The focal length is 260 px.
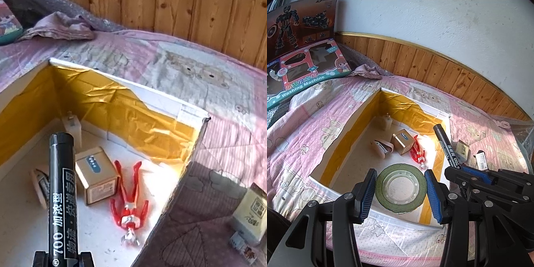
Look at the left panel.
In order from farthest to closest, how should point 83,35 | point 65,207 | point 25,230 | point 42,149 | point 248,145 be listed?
point 83,35
point 248,145
point 42,149
point 25,230
point 65,207

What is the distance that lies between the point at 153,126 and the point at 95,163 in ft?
0.30

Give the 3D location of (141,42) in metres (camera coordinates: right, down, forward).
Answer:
(0.032, -0.234, 0.651)

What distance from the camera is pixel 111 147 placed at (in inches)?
15.51

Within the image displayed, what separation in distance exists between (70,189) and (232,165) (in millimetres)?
344

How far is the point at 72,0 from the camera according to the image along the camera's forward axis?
0.67 meters

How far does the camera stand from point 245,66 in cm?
62.3

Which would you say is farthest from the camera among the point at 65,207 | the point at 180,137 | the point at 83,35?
the point at 83,35

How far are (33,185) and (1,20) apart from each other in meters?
0.45

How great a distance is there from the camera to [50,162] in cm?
13.1

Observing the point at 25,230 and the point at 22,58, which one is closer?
the point at 25,230

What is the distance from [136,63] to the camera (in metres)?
0.58

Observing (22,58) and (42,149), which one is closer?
(42,149)

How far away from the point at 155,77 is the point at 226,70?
0.667 ft

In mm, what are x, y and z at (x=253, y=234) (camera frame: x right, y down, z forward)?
(167, 118, 302)

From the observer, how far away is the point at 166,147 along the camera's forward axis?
1.155ft

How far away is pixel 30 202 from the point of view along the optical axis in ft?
1.03

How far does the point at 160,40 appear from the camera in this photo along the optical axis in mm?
657

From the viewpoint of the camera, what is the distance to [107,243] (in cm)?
29.1

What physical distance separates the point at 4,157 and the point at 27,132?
0.05 meters

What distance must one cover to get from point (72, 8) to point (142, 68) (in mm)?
294

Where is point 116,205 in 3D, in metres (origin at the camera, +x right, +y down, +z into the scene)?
(-0.020, 0.092, 0.324)

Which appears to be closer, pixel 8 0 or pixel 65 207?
pixel 65 207
